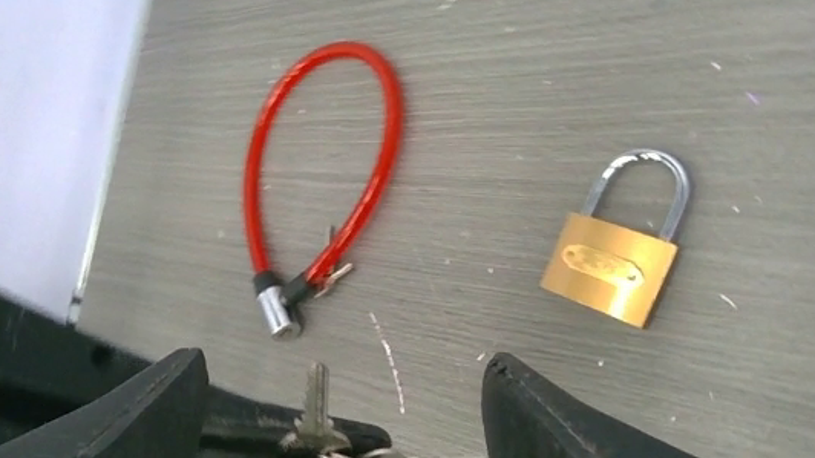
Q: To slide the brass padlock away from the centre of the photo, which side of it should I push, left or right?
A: left
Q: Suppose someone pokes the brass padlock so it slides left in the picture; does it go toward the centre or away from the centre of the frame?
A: toward the centre
